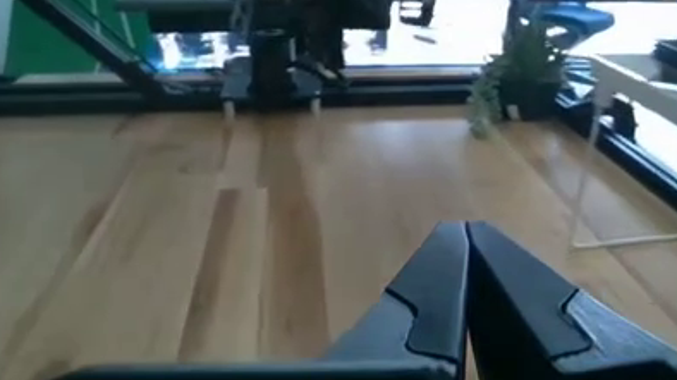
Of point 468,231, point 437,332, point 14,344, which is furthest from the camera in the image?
point 14,344

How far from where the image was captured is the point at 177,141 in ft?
2.11

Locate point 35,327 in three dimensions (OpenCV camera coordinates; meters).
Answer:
(-0.186, 0.084, 0.381)

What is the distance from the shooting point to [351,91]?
29.32 inches

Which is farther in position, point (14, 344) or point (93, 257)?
point (93, 257)

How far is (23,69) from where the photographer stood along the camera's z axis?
3.09m

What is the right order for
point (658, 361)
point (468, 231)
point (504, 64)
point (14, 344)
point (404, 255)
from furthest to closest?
point (504, 64)
point (404, 255)
point (14, 344)
point (468, 231)
point (658, 361)

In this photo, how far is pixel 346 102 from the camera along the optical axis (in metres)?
0.74

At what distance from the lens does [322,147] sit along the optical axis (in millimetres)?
623

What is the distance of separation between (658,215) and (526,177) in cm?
12.9

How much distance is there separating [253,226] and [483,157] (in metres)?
0.26

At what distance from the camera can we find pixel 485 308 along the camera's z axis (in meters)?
0.08

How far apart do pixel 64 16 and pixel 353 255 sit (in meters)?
0.48

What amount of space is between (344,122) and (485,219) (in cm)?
26.1

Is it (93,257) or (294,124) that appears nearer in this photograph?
(93,257)

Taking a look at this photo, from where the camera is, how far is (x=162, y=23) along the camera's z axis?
1118mm

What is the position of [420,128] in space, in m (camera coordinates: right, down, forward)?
(0.101, -0.076, 0.671)

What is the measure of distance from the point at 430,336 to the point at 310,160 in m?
0.53

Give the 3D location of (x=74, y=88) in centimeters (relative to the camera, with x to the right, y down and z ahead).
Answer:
(-33.7, -13.3, 75.9)

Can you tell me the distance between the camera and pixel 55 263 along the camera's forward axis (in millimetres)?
440

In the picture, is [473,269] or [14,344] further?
[14,344]

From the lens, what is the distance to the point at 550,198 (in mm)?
508

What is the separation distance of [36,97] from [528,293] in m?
0.78
